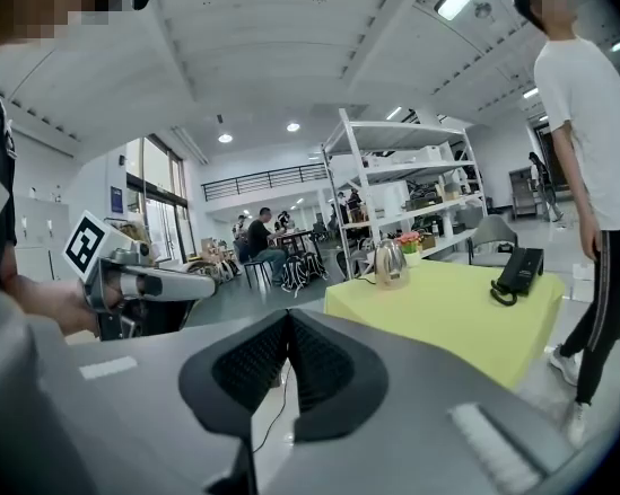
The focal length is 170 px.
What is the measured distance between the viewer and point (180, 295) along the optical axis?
149 mm

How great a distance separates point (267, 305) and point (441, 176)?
124.52 inches

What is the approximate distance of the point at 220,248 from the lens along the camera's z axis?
5954 mm

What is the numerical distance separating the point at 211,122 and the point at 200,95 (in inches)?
163.18

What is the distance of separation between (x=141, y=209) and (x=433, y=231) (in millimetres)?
5448

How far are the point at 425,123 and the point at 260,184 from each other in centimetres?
599.5

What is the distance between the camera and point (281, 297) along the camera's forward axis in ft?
7.208

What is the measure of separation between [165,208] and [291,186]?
15.610ft

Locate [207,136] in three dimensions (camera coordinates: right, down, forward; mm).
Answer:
(-3647, -3940, 4732)

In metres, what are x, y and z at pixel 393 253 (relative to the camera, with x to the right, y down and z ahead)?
(0.363, 0.029, 0.722)

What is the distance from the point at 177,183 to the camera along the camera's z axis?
485.0cm

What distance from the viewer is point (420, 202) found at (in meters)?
1.460

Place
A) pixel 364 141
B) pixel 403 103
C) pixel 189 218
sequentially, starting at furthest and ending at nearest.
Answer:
pixel 189 218 → pixel 403 103 → pixel 364 141

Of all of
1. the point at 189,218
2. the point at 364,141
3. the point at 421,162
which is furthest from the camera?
the point at 189,218

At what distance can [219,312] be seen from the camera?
202.4 centimetres

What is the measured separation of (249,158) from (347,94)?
5.836 m

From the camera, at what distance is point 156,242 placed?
10.935ft

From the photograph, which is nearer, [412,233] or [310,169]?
[412,233]

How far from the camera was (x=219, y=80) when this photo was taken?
1189 millimetres

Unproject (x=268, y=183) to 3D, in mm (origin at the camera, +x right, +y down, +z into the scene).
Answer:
(-1711, -2661, 6621)

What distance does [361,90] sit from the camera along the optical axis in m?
1.759

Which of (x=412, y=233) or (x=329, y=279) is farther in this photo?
(x=329, y=279)

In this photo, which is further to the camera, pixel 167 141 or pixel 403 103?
pixel 167 141
